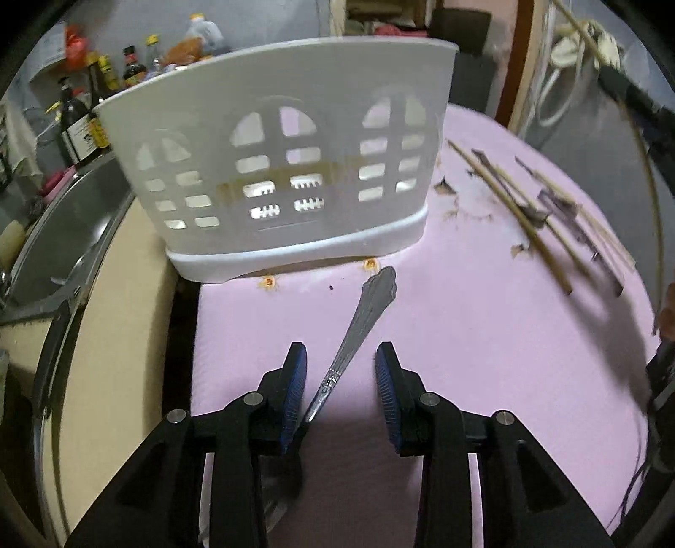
1. whats closer to the camera the pink cloth at x=464, y=337 or the spot at x=452, y=168
Reply in plain English.
The pink cloth at x=464, y=337 is closest.
2. By how much does the camera's distance to the spot at x=533, y=255 exceed its distance to the ornate silver utensil handle at x=363, y=329 (inches)? Reply in plain English.
Looks like 0.9 inches.
3. How far is the white caddy at x=278, y=169 from where the picture was taken (inches)? Reply in plain English.
4.5 inches or so.
4. Pick the farther one: the spot at x=249, y=102 or the spot at x=362, y=205. Reply in plain English.
The spot at x=362, y=205 is further away.
5. How far away does the spot at x=212, y=318 sit from the point where this was shot (inches)? Reply in plain English.
About 5.1 inches from the camera.
